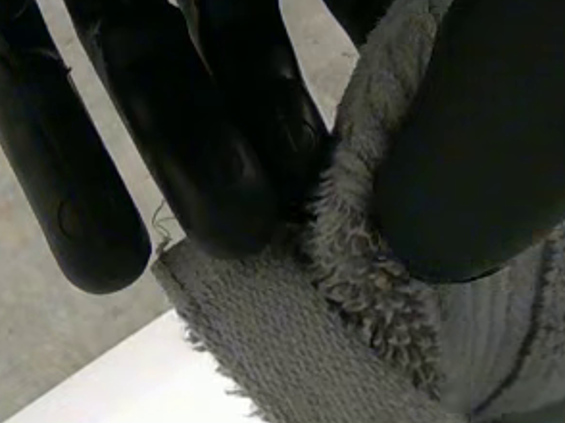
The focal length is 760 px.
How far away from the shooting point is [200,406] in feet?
1.63

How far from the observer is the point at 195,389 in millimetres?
530

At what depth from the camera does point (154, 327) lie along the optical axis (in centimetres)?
72.1

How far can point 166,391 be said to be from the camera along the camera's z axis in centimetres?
55.5

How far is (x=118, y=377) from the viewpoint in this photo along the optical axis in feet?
2.11

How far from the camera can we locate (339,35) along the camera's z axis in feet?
2.55
